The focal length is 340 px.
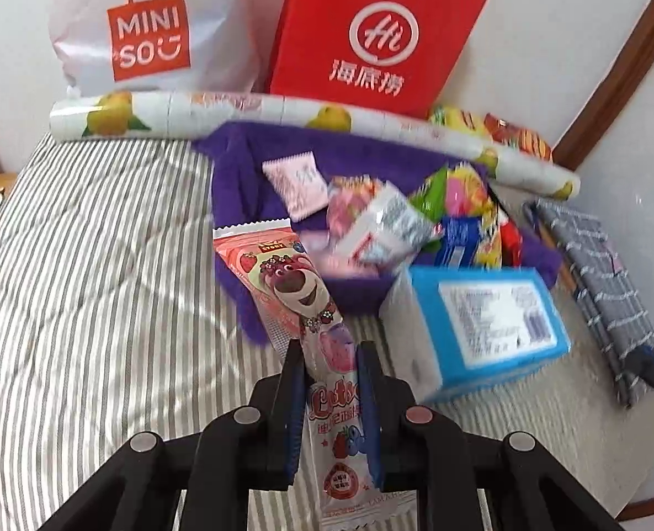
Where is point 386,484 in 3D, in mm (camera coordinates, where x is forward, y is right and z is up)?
(65, 13, -50)

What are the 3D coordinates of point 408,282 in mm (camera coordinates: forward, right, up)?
(230, 56, -12)

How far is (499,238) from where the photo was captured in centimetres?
31.7

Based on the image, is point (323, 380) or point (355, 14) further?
point (355, 14)

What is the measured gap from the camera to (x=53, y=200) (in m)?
0.245

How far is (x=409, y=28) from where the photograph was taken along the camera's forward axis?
0.321 meters

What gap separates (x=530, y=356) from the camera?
21.8 cm

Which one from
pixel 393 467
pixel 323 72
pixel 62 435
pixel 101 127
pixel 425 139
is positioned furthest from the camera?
pixel 425 139

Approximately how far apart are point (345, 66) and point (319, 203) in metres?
0.194

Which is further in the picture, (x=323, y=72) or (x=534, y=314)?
(x=323, y=72)

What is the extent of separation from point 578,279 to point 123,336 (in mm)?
521

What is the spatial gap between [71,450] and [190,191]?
0.247m

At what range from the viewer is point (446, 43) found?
1.119 ft

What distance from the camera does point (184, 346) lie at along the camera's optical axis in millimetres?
214

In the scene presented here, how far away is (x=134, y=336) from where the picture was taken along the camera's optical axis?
0.204 metres

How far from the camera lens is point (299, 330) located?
4.82 inches

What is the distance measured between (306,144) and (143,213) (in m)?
0.188

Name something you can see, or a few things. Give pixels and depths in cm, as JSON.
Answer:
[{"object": "pink snack packet", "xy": [306, 317], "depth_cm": 12.2}, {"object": "bed", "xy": [77, 300], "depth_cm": 20.3}, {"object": "purple cloth", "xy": [237, 190], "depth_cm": 26.4}]
